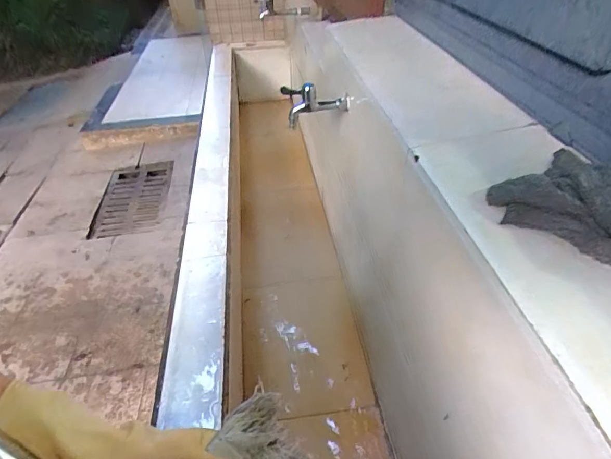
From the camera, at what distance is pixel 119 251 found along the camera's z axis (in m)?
1.94

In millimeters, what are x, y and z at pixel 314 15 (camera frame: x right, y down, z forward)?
(35, -843, 1555)

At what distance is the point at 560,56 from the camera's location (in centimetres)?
45.5

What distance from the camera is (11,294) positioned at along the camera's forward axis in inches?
70.77

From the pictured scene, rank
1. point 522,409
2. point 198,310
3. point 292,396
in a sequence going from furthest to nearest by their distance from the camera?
point 292,396 > point 198,310 > point 522,409

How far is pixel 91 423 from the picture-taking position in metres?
0.34

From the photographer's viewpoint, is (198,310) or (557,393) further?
(198,310)

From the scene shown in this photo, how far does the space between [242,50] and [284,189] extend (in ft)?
3.13

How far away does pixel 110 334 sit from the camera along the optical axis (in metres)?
1.62

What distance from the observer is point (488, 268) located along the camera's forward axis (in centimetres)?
35.8

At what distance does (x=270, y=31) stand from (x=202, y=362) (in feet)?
5.56

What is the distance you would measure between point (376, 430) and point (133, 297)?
1363mm

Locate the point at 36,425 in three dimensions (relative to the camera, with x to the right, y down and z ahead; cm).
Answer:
(-21.3, 15.5, 31.2)

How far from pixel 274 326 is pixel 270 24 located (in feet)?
4.58

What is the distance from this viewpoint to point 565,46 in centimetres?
43.8

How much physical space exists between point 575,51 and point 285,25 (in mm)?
1549

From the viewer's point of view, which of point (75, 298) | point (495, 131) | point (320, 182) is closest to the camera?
point (495, 131)

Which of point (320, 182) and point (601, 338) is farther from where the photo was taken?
point (320, 182)

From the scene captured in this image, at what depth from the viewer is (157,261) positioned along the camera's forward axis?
186.3 centimetres

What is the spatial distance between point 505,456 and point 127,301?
1721 mm

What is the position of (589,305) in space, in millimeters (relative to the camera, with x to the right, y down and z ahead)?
(219, 59, 304)

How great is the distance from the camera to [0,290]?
1.82 m

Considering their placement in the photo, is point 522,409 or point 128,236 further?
point 128,236
